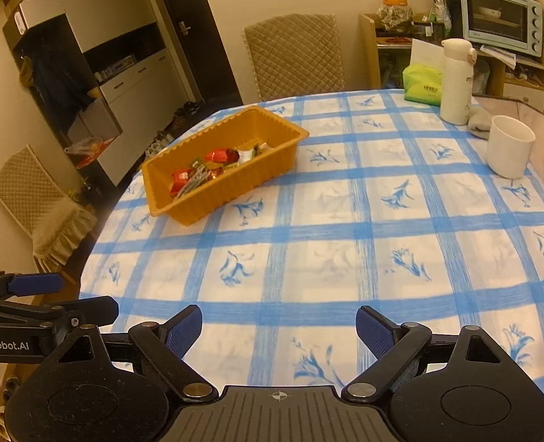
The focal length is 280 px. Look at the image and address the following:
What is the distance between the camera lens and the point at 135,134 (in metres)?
2.276

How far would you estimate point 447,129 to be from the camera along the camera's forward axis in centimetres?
46.9

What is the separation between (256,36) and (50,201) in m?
1.734

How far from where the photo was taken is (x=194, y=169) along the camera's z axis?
53.7 cm

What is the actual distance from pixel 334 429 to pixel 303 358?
0.777 ft

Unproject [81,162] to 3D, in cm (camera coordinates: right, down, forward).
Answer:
(-163.4, -53.6, 196.3)

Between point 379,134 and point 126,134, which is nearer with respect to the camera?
point 379,134

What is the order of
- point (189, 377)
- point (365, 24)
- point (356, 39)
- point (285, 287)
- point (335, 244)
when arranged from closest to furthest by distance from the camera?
point (189, 377) → point (285, 287) → point (335, 244) → point (365, 24) → point (356, 39)

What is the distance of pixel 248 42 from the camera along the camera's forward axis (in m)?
1.105

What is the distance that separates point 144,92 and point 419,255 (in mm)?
2818

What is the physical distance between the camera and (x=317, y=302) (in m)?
0.297

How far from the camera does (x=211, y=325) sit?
310 mm

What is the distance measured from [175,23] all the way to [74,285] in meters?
2.900

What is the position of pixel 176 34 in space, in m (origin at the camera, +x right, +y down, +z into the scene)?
(-1.110, -2.195, 2.605)

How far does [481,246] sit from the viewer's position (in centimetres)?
28.1

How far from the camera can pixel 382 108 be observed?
0.572 m

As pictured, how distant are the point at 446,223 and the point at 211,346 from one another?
0.333m

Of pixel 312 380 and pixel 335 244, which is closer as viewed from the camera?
pixel 312 380

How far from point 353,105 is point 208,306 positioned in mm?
547

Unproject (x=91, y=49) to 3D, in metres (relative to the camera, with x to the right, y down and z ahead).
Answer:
(-1.537, -1.498, 1.680)

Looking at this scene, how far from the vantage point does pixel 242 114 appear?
557 millimetres

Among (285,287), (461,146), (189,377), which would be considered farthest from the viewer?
(461,146)

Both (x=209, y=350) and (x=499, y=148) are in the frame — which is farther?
(x=499, y=148)
